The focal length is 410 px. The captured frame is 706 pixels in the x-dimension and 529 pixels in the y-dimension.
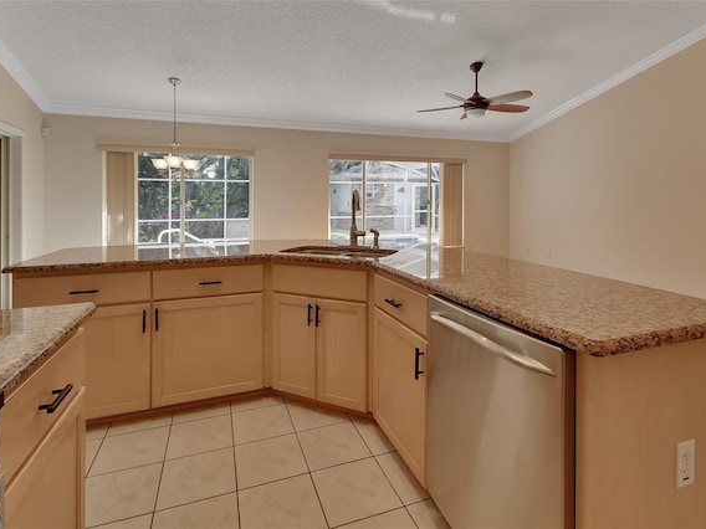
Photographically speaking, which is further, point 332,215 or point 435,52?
point 332,215

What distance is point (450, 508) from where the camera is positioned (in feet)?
4.28

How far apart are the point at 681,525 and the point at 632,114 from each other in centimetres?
443

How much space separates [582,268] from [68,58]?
580 centimetres

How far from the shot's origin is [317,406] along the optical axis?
91.6 inches

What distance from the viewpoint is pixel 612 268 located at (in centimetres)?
448

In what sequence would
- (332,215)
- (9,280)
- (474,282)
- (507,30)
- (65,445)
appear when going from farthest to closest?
1. (332,215)
2. (9,280)
3. (507,30)
4. (474,282)
5. (65,445)

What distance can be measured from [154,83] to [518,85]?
12.6ft

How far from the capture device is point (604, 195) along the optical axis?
4.56m

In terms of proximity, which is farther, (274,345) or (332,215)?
(332,215)

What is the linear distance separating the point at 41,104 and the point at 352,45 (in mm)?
3706

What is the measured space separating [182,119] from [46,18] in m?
2.32

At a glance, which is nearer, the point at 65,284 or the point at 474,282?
the point at 474,282

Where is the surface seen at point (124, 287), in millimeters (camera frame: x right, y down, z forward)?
(-1124, 113, 2032)

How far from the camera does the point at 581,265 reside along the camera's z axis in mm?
4994

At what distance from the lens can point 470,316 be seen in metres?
1.17

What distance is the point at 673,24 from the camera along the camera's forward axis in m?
3.24

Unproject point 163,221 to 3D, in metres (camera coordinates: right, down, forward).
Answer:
(-2.52, -0.57, 5.46)

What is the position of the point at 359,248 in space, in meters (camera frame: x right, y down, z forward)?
(0.05, -0.10, 2.72)

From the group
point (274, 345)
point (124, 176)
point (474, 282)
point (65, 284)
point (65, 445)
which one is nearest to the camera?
point (65, 445)

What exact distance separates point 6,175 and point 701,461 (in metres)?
5.25

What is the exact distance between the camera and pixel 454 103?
16.4 ft

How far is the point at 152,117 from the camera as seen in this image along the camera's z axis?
520 centimetres
